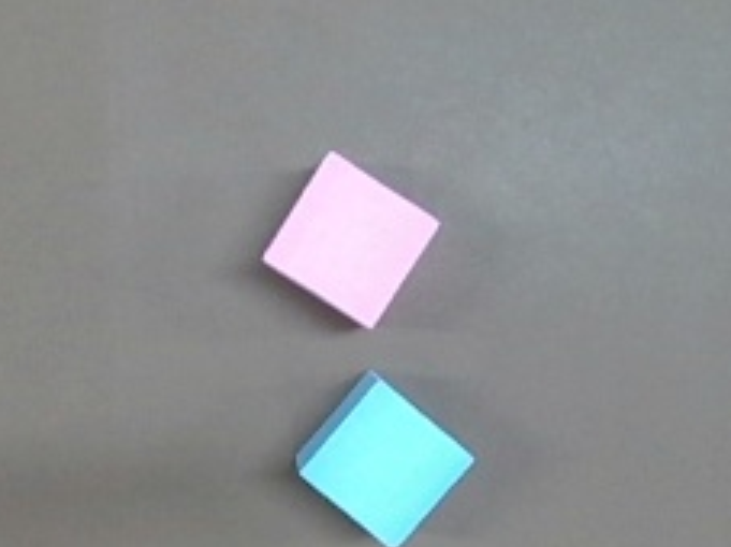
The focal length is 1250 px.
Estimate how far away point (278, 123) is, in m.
0.63
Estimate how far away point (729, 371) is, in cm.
63.8
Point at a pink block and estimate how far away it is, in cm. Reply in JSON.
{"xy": [349, 246], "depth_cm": 58.4}
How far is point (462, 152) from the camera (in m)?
0.63
